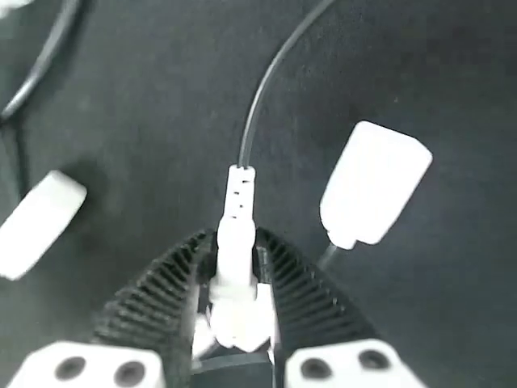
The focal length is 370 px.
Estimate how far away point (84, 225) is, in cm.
20.3
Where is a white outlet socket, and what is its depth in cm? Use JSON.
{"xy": [376, 184], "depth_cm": 15.7}
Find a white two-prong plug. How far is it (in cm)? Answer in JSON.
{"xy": [237, 202], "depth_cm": 13.3}
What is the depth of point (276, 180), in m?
0.182
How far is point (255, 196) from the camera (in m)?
0.187
